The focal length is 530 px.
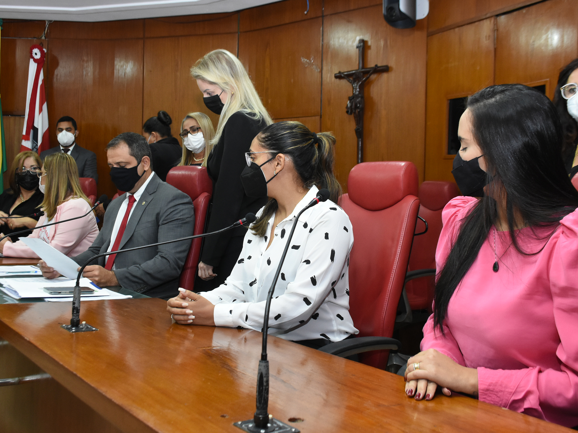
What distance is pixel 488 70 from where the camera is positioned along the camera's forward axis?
12.9 ft

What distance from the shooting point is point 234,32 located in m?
5.75

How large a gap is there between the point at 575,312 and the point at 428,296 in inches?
74.4

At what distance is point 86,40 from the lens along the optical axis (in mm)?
6162

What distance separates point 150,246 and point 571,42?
9.62 feet

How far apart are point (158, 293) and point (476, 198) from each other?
1.43 metres

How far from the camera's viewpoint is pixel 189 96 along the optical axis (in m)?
5.97

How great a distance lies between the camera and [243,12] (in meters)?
5.67

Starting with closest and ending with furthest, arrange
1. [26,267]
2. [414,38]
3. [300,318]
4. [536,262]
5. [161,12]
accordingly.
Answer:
[536,262] → [300,318] → [26,267] → [414,38] → [161,12]

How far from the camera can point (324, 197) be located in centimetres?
122

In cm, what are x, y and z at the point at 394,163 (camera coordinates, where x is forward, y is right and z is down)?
(178, 35, -18)

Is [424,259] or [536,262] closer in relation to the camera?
[536,262]

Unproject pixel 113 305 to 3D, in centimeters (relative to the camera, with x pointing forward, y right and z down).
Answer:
(162, -53, 27)

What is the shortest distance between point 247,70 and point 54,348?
191 inches

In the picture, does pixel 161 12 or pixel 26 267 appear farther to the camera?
pixel 161 12

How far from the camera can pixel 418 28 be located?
4.41 metres

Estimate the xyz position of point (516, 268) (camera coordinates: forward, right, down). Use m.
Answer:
(1.09, 0.47, 0.11)

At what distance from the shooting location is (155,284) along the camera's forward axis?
2.21 meters

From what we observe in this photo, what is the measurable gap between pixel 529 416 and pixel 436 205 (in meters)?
2.58

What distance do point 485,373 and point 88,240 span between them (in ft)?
8.06

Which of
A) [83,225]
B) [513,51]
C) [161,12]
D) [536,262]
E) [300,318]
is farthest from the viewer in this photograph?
[161,12]

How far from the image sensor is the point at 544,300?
1034 millimetres

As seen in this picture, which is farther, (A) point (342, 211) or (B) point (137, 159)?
(B) point (137, 159)
